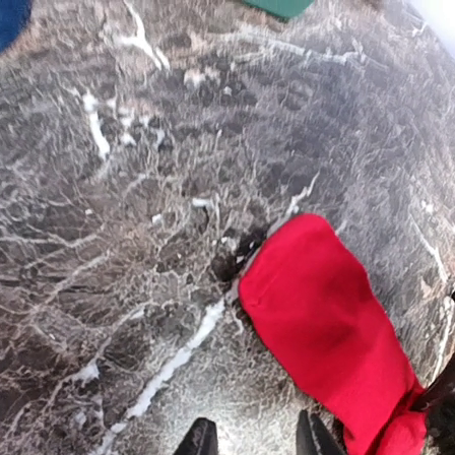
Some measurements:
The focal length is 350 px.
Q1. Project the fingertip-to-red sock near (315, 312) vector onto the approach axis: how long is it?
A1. 0.083m

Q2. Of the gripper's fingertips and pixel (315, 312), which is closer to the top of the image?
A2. pixel (315, 312)

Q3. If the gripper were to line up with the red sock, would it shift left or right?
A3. right

